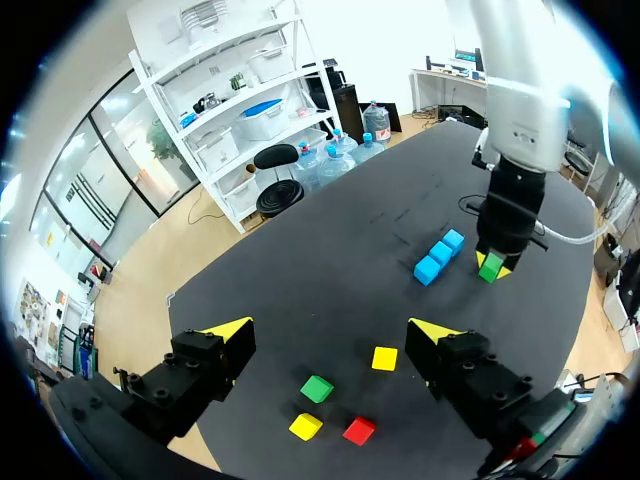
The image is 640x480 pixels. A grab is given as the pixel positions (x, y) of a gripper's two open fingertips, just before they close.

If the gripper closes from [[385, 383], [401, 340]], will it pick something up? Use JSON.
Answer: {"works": true}

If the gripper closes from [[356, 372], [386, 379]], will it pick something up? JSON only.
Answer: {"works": false, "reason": "slips"}

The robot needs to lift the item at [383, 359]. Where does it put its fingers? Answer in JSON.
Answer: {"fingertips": [[367, 357], [402, 362]]}

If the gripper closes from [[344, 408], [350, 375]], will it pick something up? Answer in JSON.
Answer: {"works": false, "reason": "misses"}

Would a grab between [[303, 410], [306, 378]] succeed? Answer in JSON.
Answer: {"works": false, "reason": "slips"}

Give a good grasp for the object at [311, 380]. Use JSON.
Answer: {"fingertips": [[305, 378], [334, 399]]}

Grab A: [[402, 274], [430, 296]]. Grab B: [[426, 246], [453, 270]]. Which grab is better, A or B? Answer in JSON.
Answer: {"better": "B", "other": "slips"}

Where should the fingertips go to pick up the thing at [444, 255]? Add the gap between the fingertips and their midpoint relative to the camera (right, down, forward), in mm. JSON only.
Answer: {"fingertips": [[427, 250], [450, 268]], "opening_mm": 54, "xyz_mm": [186, 26, 324]}

